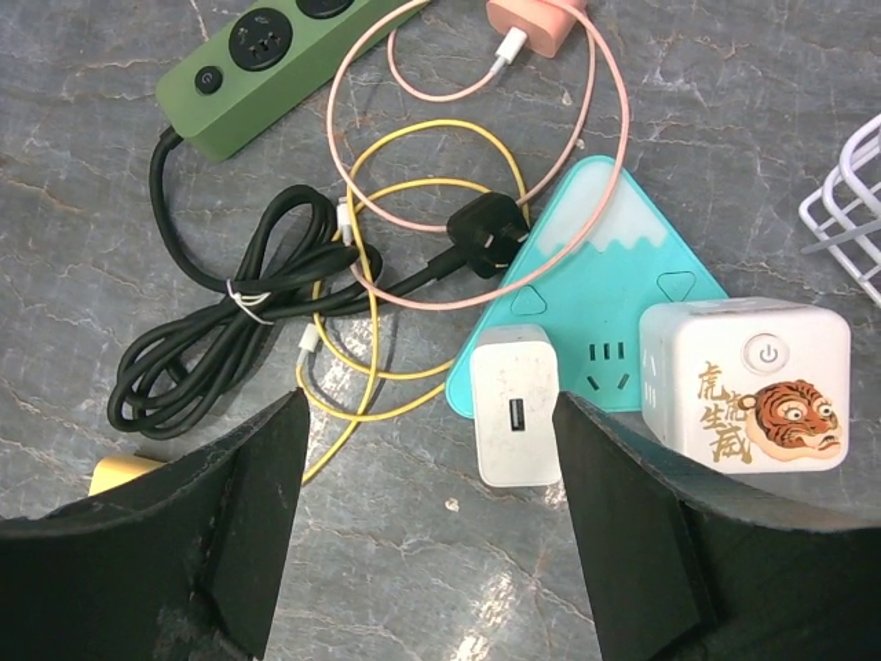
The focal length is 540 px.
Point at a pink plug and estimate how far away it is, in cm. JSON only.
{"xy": [545, 24], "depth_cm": 26.9}
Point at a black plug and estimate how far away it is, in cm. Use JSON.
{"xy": [487, 230], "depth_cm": 26.1}
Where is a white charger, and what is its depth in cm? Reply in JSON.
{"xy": [515, 375], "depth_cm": 19.4}
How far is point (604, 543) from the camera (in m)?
0.107
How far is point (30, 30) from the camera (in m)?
0.346
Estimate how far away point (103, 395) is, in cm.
31.8
